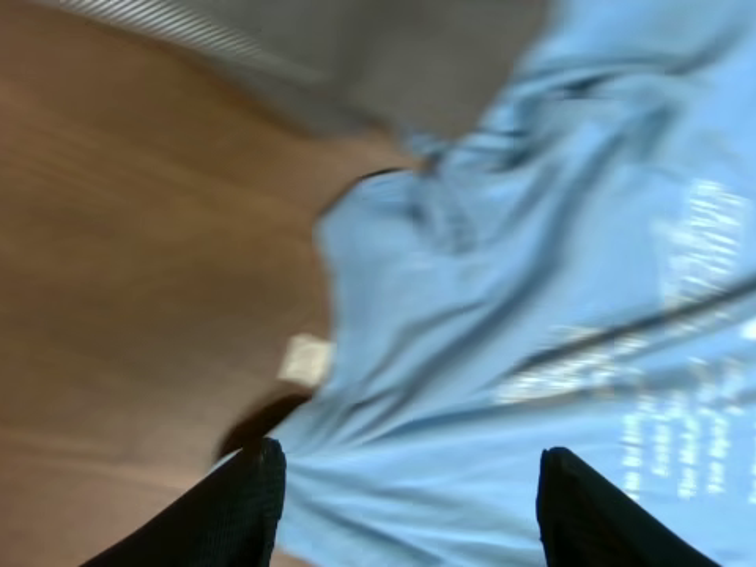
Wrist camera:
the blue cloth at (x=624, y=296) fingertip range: 244 mm.
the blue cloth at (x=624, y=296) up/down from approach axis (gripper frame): Down by 67 mm.
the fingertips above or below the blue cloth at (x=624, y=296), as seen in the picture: Below.
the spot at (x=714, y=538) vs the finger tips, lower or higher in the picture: Lower.
